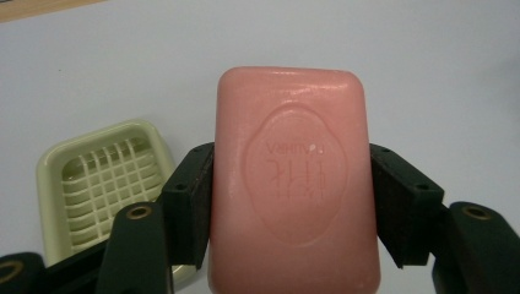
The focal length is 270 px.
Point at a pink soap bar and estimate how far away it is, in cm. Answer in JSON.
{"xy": [293, 241], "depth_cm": 7.0}
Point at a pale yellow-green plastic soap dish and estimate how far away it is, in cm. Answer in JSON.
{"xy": [106, 170], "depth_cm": 20.3}
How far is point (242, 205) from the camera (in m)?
0.072
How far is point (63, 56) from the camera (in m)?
0.271
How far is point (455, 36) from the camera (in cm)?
31.7
